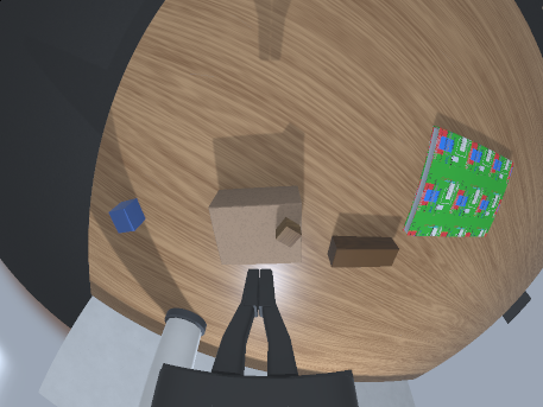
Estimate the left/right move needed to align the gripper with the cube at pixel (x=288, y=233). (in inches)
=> Should be 0.9 in to the right.
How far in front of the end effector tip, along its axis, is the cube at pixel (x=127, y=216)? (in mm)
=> Roughly 88 mm ahead of the tips.
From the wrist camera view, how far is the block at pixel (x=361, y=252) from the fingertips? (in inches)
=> That's about 6.3 in.
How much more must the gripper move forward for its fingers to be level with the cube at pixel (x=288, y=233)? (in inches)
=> Looks like 2.1 in.
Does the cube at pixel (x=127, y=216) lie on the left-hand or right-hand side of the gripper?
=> My answer: left.
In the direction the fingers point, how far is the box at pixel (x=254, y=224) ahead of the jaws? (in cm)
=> 7.2 cm or so.
